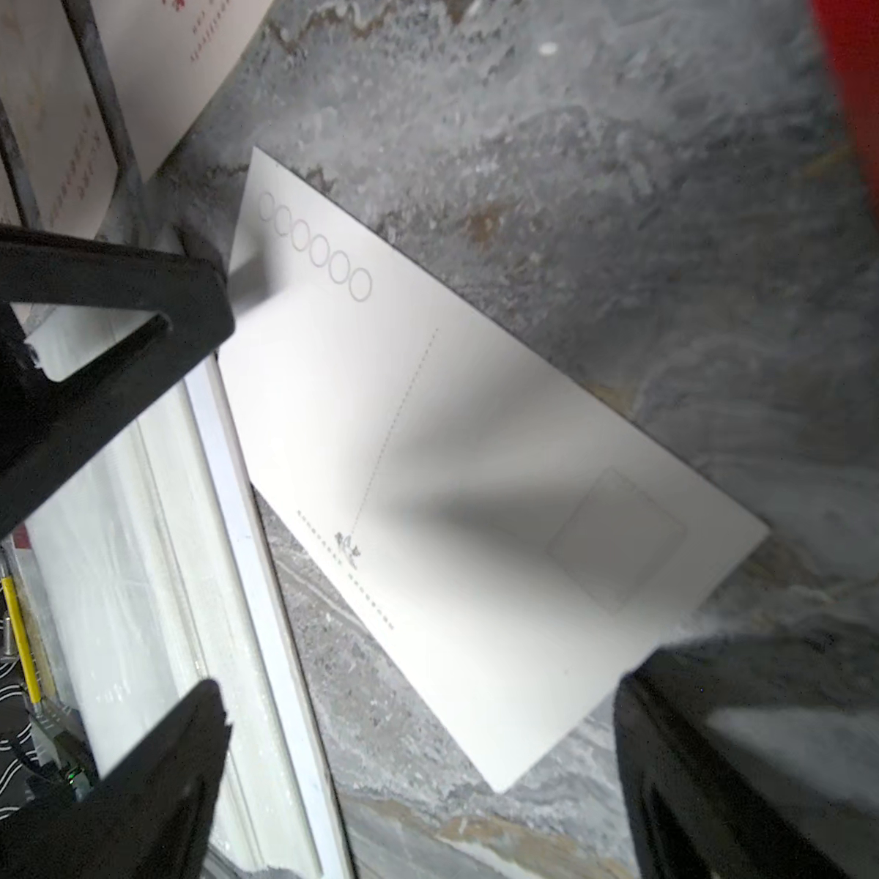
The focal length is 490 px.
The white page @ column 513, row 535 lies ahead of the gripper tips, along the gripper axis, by 0.02 m.
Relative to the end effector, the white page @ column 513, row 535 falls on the right.
